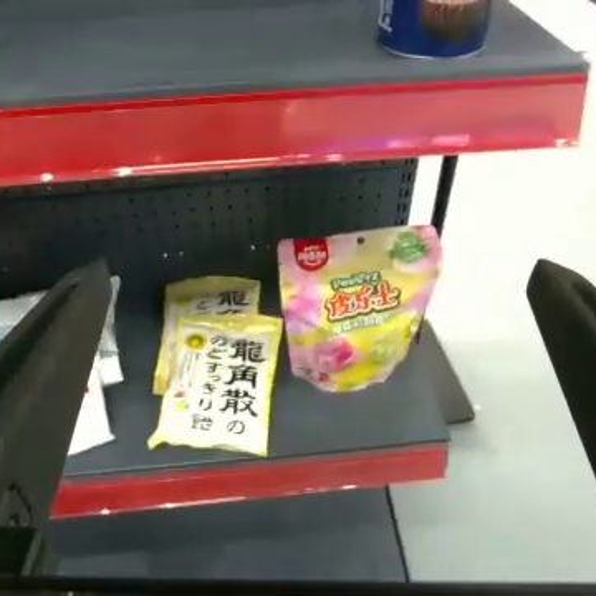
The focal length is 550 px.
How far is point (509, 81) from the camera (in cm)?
30.4
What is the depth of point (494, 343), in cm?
135.8
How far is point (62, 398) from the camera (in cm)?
10.0
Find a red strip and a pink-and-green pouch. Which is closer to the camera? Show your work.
Red strip: pixel (242, 134), depth ≈ 30.1 cm
Pink-and-green pouch: pixel (360, 307), depth ≈ 58.1 cm
Comparison: 30.1 < 58.1
Closer to the camera: red strip
